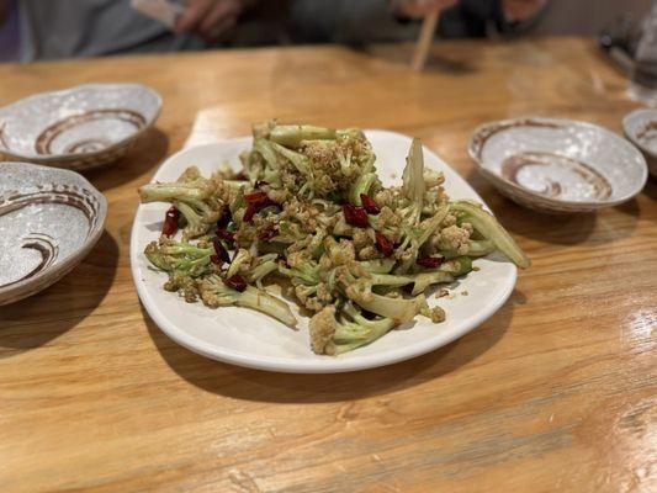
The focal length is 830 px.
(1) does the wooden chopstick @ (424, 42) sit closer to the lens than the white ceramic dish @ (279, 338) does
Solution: Nope.
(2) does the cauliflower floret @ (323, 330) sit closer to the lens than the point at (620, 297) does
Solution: Yep.
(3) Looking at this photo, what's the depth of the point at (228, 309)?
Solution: Roughly 51.7 cm from the viewpoint.
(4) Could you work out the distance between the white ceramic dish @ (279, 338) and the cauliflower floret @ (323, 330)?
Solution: They're about 3.2 cm apart.
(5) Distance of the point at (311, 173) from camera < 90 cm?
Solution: Yep.
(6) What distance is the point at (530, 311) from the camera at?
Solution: 56.1 cm from the camera.
